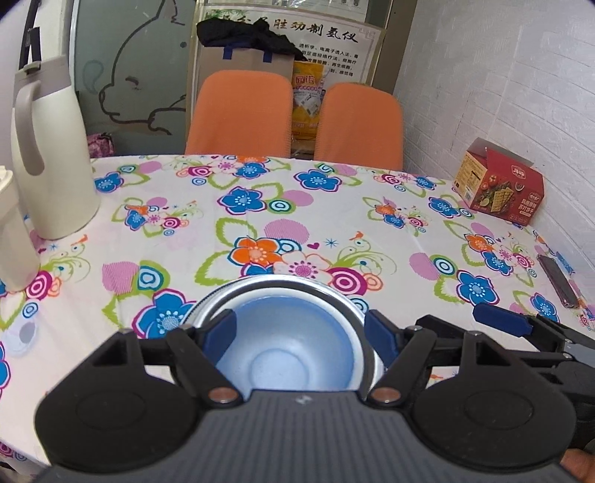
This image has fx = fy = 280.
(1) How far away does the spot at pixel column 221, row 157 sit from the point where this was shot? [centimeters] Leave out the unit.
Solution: 54.2
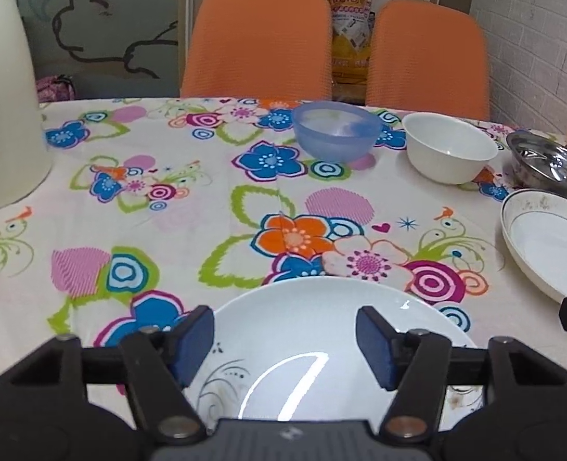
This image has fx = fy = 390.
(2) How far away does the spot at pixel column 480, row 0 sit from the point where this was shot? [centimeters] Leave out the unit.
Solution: 111.6
